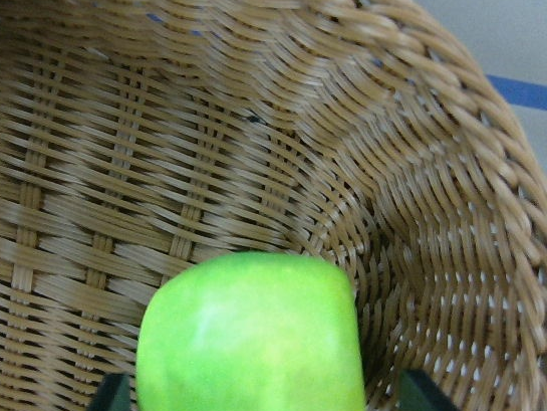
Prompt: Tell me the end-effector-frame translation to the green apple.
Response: left 0.006 m, up 0.018 m, back 0.023 m

